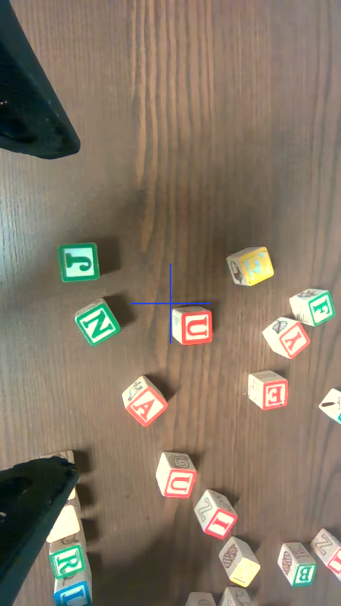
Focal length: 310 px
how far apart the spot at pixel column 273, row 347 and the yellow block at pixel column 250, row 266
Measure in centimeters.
10.2

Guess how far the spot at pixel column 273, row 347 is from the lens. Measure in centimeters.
33.9

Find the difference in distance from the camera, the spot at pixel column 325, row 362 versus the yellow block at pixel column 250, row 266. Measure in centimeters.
8.0

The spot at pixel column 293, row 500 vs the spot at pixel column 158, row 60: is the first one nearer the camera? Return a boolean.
False

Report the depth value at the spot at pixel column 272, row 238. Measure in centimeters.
33.1

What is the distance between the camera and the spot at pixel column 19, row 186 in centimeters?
25.8

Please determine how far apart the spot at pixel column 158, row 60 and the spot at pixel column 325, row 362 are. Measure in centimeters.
36.7

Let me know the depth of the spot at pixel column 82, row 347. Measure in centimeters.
29.2

